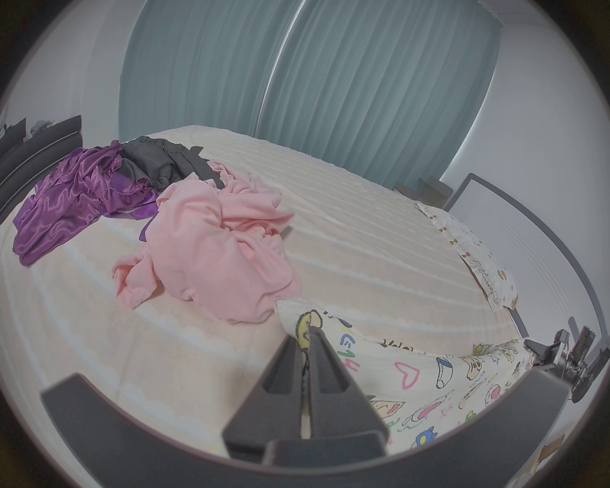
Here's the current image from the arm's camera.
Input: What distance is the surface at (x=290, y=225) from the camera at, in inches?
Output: 12.3 inches.
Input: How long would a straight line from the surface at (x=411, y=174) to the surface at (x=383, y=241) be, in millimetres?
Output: 1352 millimetres.
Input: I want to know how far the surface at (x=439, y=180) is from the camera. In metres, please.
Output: 1.170 metres.
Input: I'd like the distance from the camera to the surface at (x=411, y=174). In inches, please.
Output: 50.6 inches.
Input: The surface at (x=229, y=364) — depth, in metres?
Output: 0.121 metres.
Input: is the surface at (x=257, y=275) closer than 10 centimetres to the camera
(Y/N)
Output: N.
